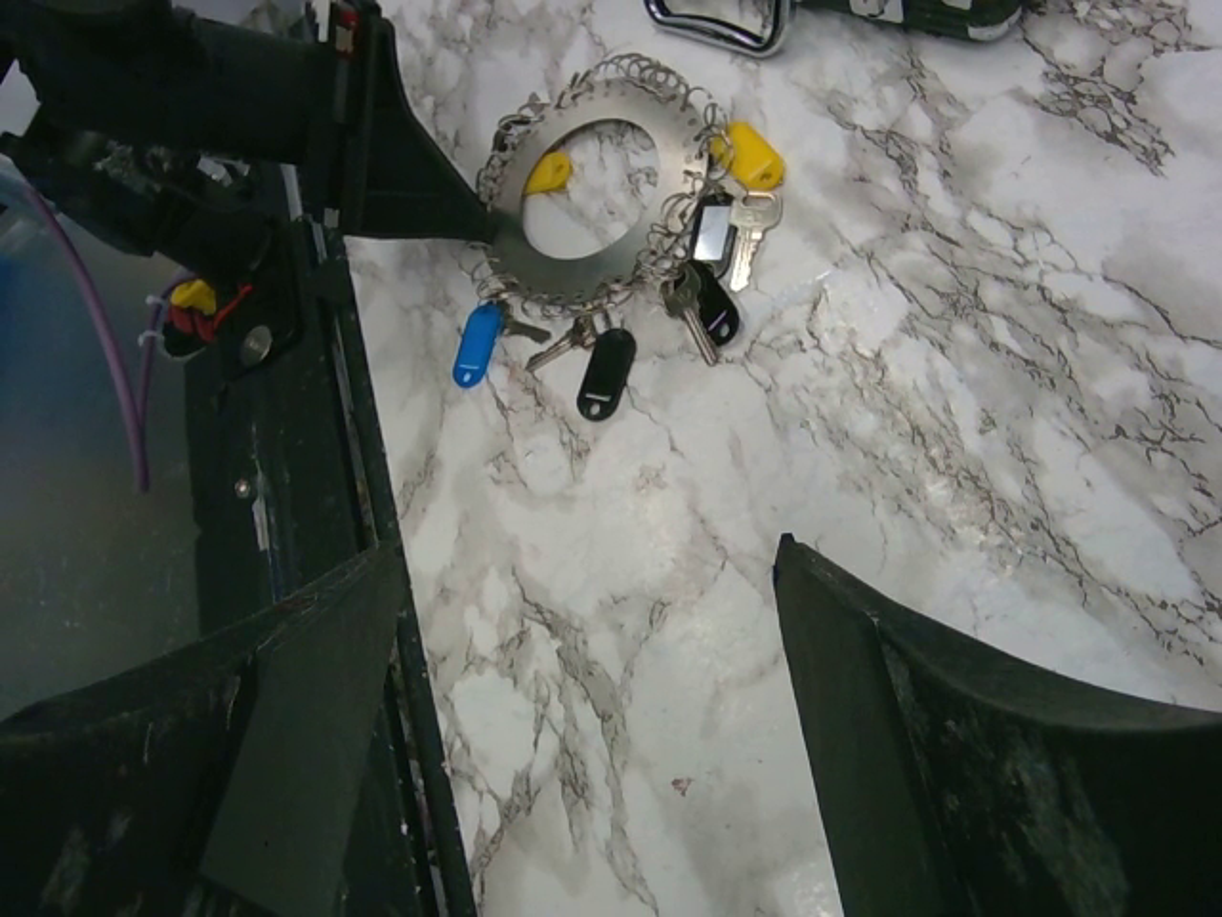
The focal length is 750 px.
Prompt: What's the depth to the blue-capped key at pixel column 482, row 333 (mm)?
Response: 413

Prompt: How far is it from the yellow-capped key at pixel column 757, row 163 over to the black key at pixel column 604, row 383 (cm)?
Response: 13.0

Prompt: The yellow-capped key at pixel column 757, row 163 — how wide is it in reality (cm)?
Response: 2.2

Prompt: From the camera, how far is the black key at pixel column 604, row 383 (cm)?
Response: 36.6

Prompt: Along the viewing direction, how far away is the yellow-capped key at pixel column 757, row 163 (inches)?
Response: 14.3

